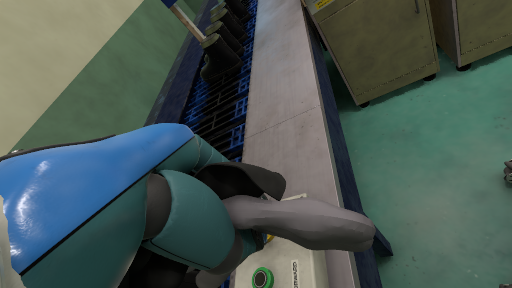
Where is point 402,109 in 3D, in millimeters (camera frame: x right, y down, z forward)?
(779, -183, 1292)

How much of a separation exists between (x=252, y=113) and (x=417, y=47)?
905mm

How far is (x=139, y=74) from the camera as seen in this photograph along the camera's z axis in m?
1.89

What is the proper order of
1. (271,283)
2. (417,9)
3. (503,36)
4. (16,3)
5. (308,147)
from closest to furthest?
(271,283) → (308,147) → (417,9) → (503,36) → (16,3)

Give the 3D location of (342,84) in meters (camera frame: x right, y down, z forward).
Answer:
(0.595, -0.409, 1.671)

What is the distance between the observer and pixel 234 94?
3.507 feet

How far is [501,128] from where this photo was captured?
0.98m

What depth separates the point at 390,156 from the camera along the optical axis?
1.19 m

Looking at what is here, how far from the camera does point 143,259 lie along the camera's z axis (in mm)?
99

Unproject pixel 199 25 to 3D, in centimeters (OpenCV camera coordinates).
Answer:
(-47.1, -98.8, 202.6)

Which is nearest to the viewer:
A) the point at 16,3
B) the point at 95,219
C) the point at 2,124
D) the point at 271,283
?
the point at 95,219

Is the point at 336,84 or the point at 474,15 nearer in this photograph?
the point at 474,15

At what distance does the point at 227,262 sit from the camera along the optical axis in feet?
0.34

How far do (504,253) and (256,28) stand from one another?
4.223 ft

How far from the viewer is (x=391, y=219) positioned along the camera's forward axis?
103.3cm

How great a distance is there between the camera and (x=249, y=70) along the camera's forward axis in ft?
3.58

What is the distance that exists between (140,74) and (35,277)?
2126 mm

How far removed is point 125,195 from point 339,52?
1.26 m

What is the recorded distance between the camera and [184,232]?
0.273ft

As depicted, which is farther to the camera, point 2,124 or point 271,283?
point 2,124

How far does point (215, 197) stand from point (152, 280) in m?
0.05

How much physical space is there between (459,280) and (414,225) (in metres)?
0.21

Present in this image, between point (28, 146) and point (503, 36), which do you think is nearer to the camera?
point (503, 36)
